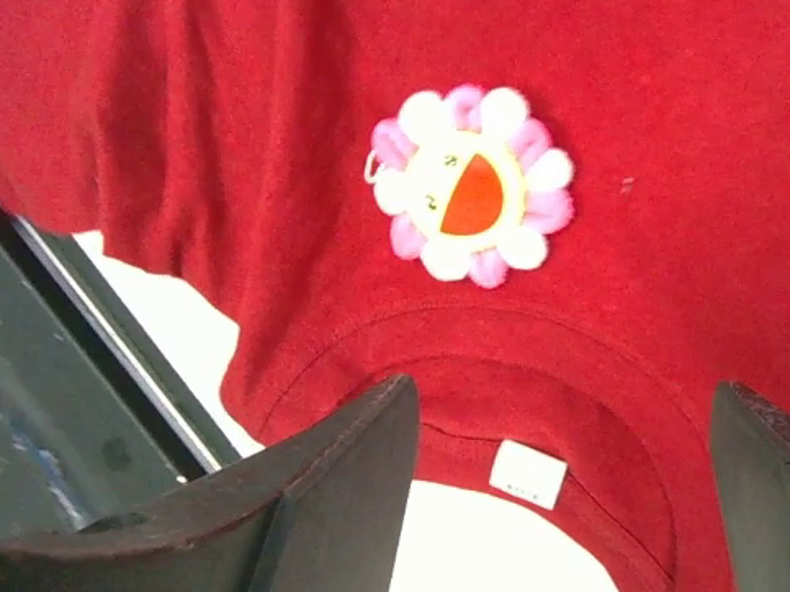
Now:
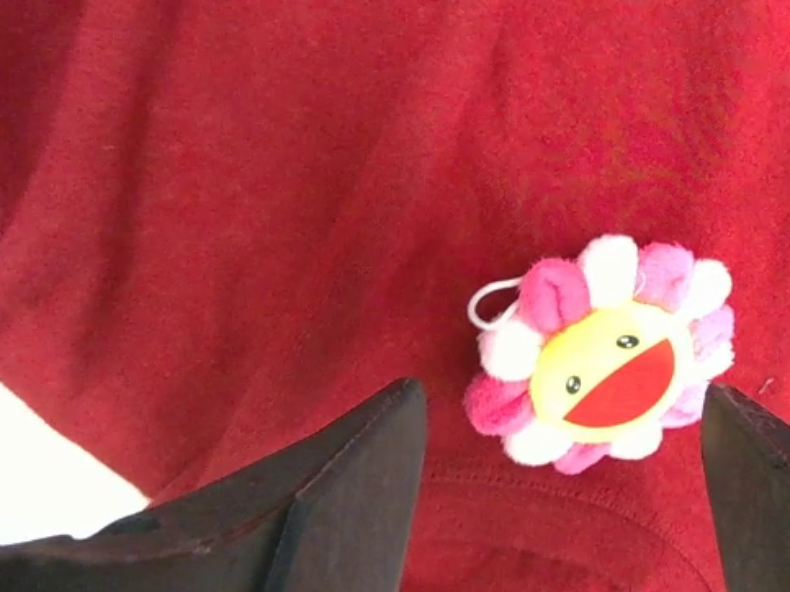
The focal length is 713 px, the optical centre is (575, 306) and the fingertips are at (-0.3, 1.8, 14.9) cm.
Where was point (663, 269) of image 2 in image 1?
[456, 103]
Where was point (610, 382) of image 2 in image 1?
[457, 195]
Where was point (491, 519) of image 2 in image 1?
[450, 335]
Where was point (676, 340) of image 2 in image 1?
[488, 154]
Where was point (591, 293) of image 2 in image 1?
[406, 134]
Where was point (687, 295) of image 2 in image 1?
[482, 118]
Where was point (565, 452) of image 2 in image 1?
[470, 265]
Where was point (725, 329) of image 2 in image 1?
[541, 139]
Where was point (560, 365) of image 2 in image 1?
[416, 190]
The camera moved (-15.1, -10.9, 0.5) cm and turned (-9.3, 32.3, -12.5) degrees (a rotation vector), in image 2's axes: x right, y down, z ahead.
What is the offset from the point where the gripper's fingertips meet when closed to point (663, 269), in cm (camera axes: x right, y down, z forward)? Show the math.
Same point in image 1: (456, 103)
Lens distortion: small
Corrected for the turn = (456, 103) rotated by (9.3, -32.3, 12.5) degrees = (0, -204)
Disparity in x = 0 - 663 = -663 px
Pixels from centre = 0 - 575 = -575 px
Depth = (focal length * move right - pixels from centre * move ahead) / disparity = (713 * (-15.1) - (-575) * 0.5) / (-663) = (-10766.3 - (-287.5)) / (-663) = -10478.8 / (-663) = 15.8 cm
Right of the camera = (x - centre x) * depth / focal length = (663 - 575) * 15.8 / 713 = 2.0 cm
Down from the camera = (y - centre y) * depth / focal length = (269 - 306) * 15.8 / 713 = -0.8 cm
From the fingertips = (right, down, depth) - fingertips = (2.0, -0.8, 15.8) - (-0.3, 1.8, 14.9) = (2.3, -2.6, 0.9) cm
Between the fingers? no
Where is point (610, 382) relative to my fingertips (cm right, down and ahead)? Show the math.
Same point in image 1: (457, 195)
Lens distortion: small
Corrected for the turn = (457, 195) rotated by (9.3, -32.3, 12.5) degrees = (-20, -74)
Disparity in x = -20 - 610 = -630 px
Pixels from centre = -20 - 575 = -595 px
Depth = (focal length * move right - pixels from centre * move ahead) / disparity = (713 * (-15.1) - (-595) * 0.5) / (-630) = (-10766.3 - (-297.5)) / (-630) = -10468.8 / (-630) = 16.6 cm
Right of the camera = (x - centre x) * depth / focal length = (610 - 575) * 16.6 / 713 = 0.8 cm
Down from the camera = (y - centre y) * depth / focal length = (382 - 306) * 16.6 / 713 = 1.8 cm
From the fingertips = (right, down, depth) - fingertips = (0.8, 1.8, 16.6) - (-0.3, 1.8, 14.9) = (1.1, 0.0, 1.7) cm
Between the fingers? maybe
